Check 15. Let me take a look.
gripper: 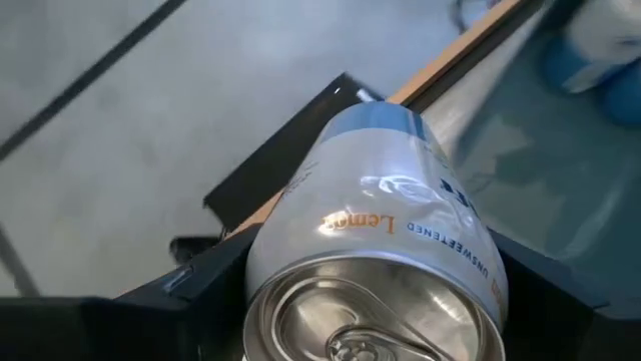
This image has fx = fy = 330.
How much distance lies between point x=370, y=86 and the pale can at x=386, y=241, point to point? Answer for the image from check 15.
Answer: 4.3 ft
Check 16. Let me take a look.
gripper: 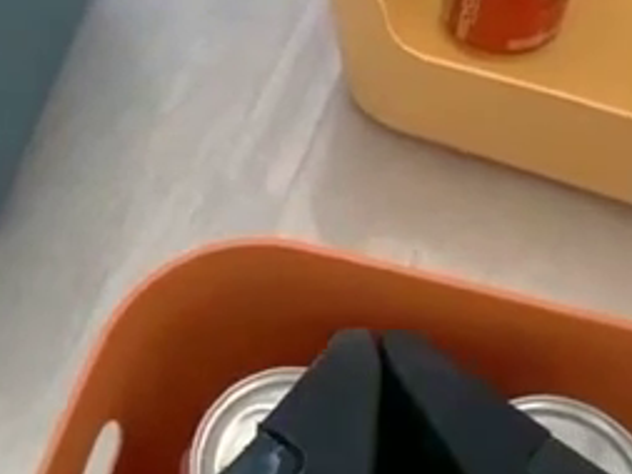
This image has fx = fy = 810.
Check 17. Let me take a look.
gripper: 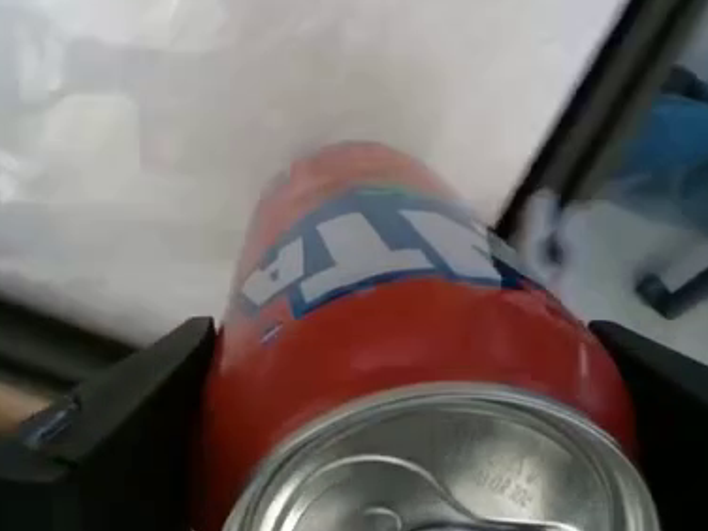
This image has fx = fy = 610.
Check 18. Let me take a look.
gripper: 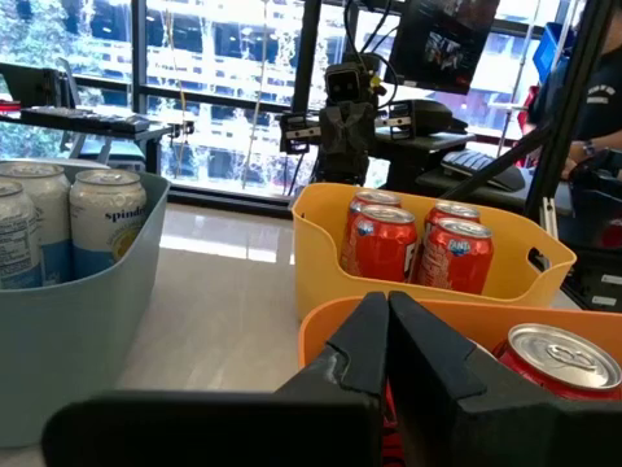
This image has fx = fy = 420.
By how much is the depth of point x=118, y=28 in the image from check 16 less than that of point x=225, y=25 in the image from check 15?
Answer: 3.2 ft
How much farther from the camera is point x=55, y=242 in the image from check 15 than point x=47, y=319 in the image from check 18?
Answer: 3.8 ft
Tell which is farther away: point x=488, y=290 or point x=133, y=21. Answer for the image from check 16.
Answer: point x=133, y=21
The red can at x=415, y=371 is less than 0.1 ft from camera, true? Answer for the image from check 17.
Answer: no
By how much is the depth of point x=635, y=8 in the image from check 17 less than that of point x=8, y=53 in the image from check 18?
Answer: 9.4 ft
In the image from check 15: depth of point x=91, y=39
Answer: 5.1 ft
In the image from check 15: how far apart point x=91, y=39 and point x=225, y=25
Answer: 2.3 ft
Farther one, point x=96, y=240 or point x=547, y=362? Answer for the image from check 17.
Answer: point x=96, y=240
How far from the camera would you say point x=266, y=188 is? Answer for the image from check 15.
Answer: 2.5 ft
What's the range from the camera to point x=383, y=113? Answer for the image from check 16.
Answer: 1.4 ft
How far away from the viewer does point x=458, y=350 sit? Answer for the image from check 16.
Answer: 0.9 ft
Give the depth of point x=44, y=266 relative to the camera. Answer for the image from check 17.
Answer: 0.7 ft
